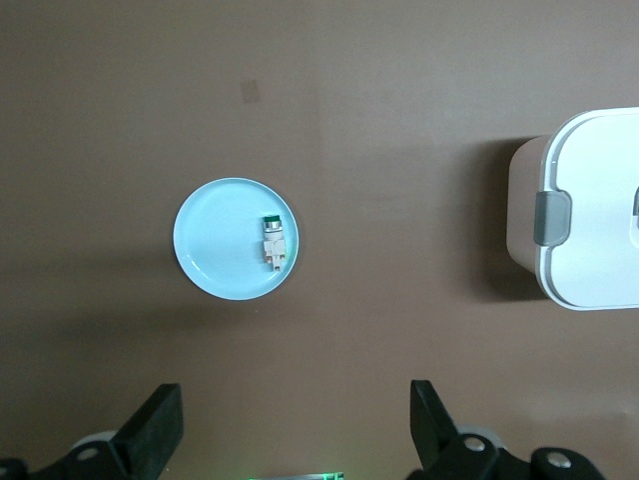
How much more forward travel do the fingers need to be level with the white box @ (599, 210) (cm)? 29.2 cm ahead.
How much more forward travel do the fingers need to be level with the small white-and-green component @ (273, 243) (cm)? 40.0 cm ahead.
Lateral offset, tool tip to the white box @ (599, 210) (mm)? It's 333 mm to the right.
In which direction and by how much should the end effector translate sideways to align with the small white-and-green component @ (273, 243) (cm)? Just about 6.2 cm to the left.
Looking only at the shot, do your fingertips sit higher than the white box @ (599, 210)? No.
